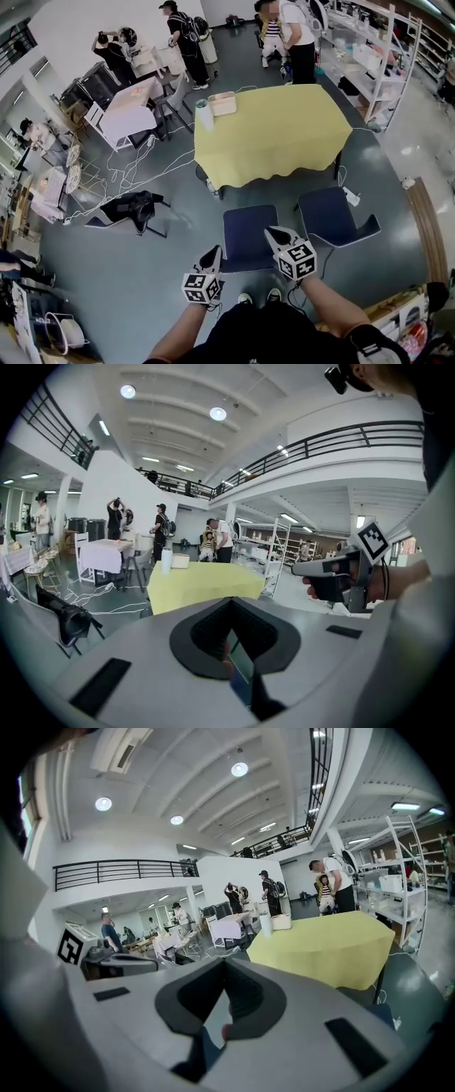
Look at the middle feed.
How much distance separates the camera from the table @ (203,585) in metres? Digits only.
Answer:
0.85
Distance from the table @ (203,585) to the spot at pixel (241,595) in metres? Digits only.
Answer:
0.42
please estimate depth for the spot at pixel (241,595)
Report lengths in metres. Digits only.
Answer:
1.04
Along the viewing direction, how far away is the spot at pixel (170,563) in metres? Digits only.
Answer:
0.95
